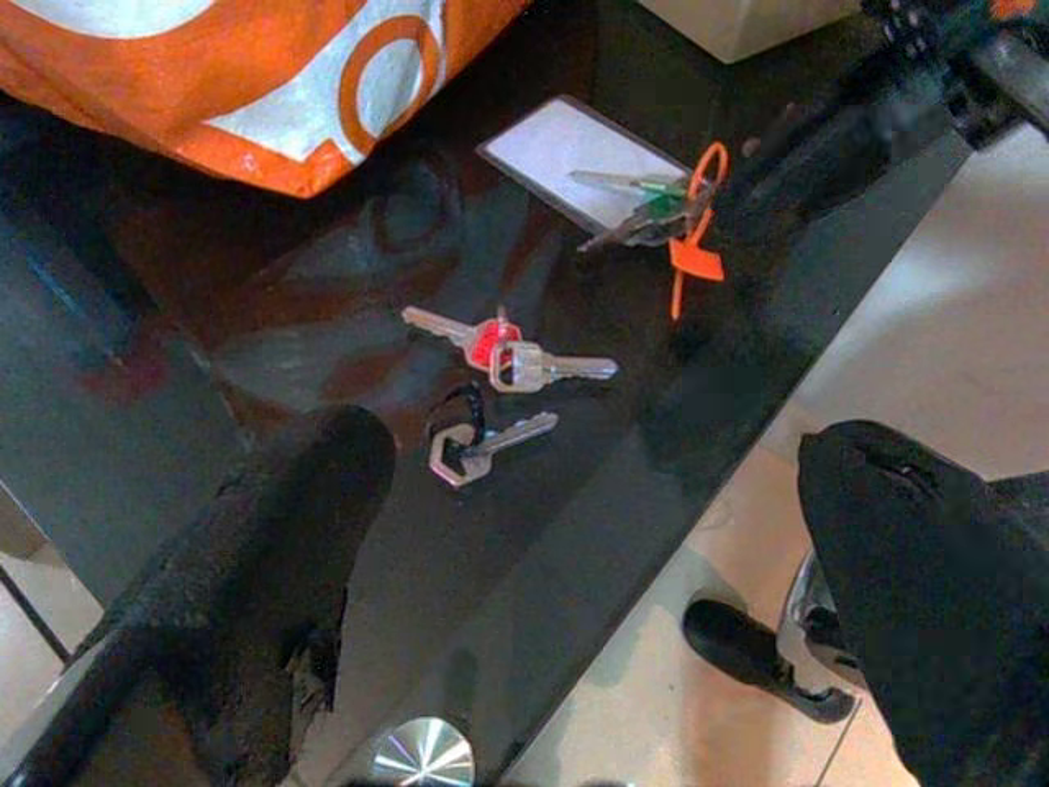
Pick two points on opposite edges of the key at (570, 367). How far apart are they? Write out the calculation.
True span ≈ 4.7 cm
Endpoints: (490, 367), (617, 367)
Span in pixels = 617 - 490 = 127 px
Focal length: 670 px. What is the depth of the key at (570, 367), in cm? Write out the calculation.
Depth = focal length · true span / span in pixels = 670 · 4.7 / 127 = 24.8 cm
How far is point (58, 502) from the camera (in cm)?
23.0
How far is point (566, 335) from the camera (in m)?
0.261
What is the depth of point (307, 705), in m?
0.072
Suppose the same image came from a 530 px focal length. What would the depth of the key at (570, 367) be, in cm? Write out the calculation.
Depth = focal length · true span / span in pixels = 530 · 4.7 / 127 = 19.6 cm
